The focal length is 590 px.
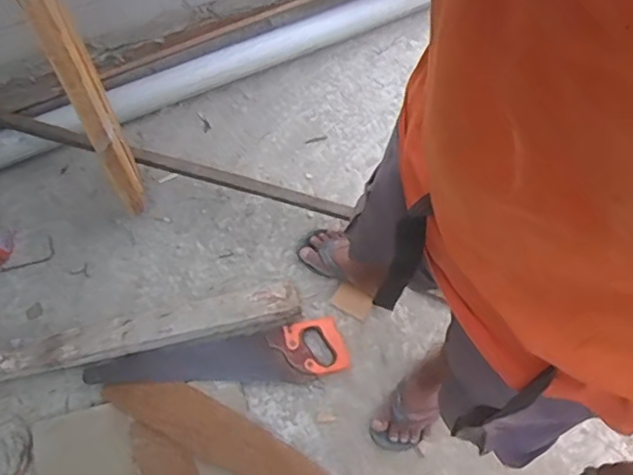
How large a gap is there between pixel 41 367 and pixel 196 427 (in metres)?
0.323

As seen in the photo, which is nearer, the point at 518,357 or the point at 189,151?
the point at 518,357

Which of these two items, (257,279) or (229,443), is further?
(257,279)

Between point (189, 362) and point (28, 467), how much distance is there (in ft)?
1.143

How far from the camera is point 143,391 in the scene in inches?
44.75

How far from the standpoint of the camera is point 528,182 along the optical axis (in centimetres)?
24.2

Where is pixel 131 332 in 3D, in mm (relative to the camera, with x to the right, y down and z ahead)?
(-360, 185, 1150)

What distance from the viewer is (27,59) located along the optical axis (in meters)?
1.315

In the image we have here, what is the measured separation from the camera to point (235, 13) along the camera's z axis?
136.1 centimetres

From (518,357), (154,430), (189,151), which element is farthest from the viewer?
(189,151)

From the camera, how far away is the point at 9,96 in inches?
53.50

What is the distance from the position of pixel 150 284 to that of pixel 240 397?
300 mm

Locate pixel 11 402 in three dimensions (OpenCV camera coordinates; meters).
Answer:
(-0.599, 0.323, 1.162)

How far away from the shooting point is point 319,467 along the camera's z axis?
3.647 feet

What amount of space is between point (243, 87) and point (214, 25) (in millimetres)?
151

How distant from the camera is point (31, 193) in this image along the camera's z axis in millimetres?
1297

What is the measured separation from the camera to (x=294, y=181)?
1323 mm

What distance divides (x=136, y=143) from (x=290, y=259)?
0.460 m

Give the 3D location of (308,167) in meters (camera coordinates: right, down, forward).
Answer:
(-0.019, -0.157, 1.335)

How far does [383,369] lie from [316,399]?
0.477 feet

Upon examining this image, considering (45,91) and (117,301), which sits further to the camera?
(45,91)

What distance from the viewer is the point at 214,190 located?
50.68 inches

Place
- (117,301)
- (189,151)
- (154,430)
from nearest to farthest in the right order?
(154,430), (117,301), (189,151)
